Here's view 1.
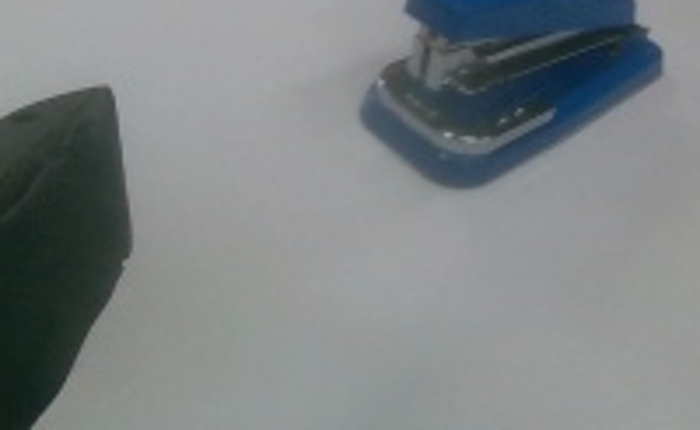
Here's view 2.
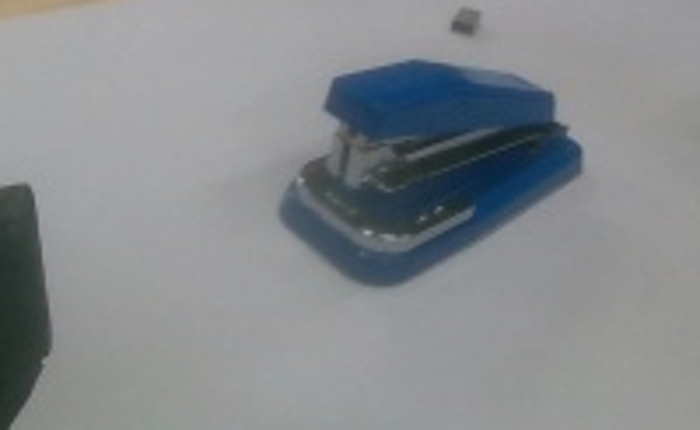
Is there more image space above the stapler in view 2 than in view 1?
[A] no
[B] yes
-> B
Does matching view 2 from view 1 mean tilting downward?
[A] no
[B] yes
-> A
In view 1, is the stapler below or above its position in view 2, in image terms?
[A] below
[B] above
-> B
